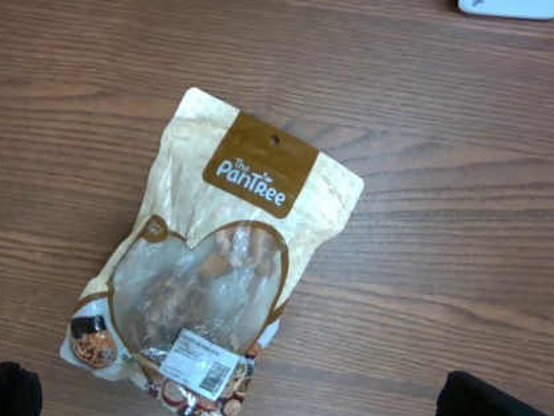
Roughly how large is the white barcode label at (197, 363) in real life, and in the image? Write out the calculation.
True span ≈ 4.8 cm
Opposite edges: (171, 349), (228, 380)
Apparent span = sqrt((228 - 171)^2 + (380 - 349)^2) = 65 px
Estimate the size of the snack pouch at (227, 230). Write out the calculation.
True span ≈ 21.8 cm
Opposite edges: (146, 391), (278, 130)
Apparent span = sqrt((278 - 146)^2 + (391 - 130)^2) = 292 px
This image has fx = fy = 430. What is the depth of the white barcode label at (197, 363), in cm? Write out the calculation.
Distance from the camera = focal length * true span / apparent span = 430 * 4.8 / 65 = 31.8 cm
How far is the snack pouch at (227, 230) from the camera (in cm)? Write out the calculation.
Distance from the camera = focal length * true span / apparent span = 430 * 21.8 / 292 = 32.1 cm
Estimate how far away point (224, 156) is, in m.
0.315
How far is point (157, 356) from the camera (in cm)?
30.7
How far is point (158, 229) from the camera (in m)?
0.324
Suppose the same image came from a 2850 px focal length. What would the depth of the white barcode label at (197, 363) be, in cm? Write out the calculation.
Distance from the camera = focal length * true span / apparent span = 2850 * 4.8 / 65 = 210.5 cm
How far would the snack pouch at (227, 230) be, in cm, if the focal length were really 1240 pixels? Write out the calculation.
Distance from the camera = focal length * true span / apparent span = 1240 * 21.8 / 292 = 92.6 cm
